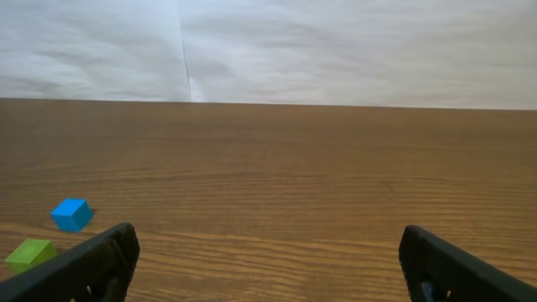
The green cube at (36, 251) — how much sideways and how much up or down to line up, in inches? Reply in plain English.
Slide 8.9 inches left and 5.3 inches down.
Do you need to move left to be aligned with the small blue plastic cube at (71, 215)? (yes/no)
yes
How far forward along the approach axis does the small blue plastic cube at (71, 215) sit relative to the gripper's fingertips, in inches? Reply in plain English.
About 6.4 inches, forward only.
how far ahead along the gripper direction is the green cube at (36, 251)
(Unit: inches) Reply in plain English.
Around 4.4 inches forward.
